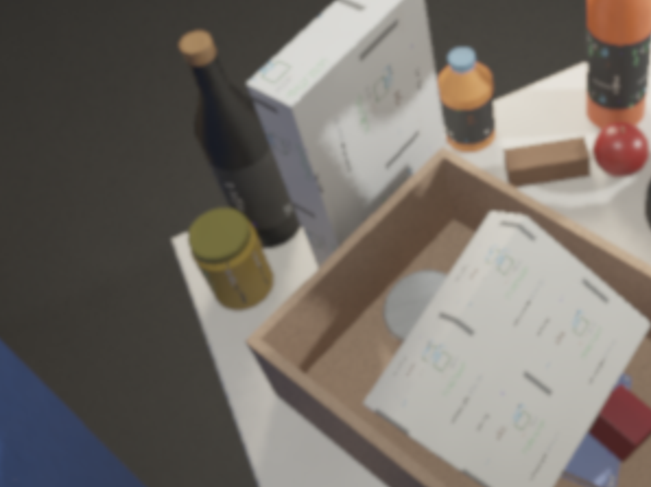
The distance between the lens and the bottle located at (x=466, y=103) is 1075 mm.
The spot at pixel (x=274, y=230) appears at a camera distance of 1099 mm.
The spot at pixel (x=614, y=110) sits 1089 mm from the camera.
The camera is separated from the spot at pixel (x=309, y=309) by 954 mm.
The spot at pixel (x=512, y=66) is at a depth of 2509 mm.
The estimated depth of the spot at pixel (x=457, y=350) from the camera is 744 mm.
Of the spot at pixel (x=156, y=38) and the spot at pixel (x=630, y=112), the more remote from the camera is the spot at pixel (x=156, y=38).
